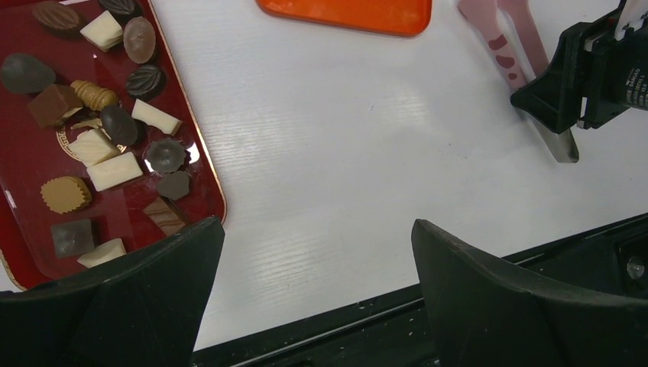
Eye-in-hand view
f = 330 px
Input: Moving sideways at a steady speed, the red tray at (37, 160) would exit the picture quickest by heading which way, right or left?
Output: left
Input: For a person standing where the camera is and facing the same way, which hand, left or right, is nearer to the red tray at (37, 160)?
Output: left
